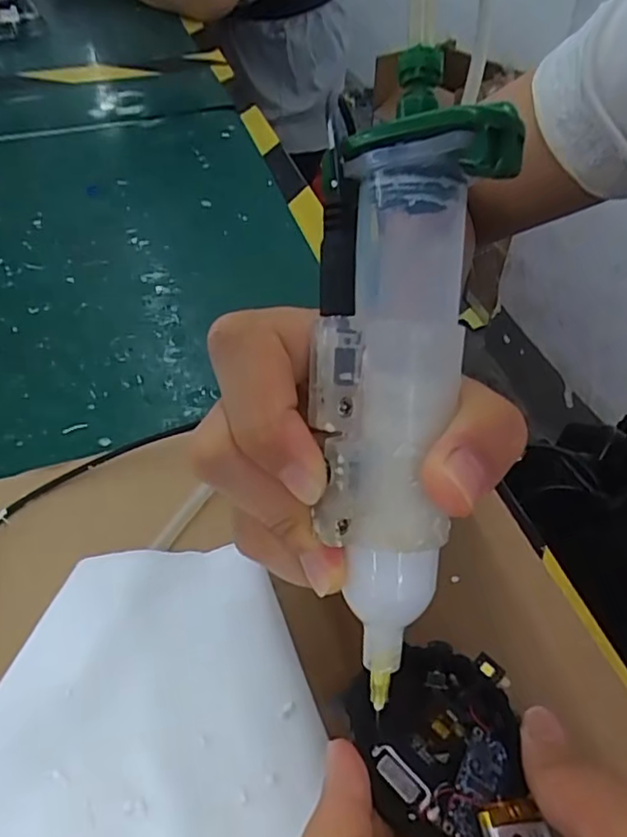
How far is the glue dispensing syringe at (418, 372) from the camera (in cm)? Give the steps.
Edges: (485, 104), (372, 707)
Real size ≈ 14.4 cm
Apparent size = √((485 − 372)² + (707 − 104)²) = 613 px
Focal length ≈ 610 px
Depth = focal length × real size / apparent size = 610 × 14.4 / 613 = 14.3 cm
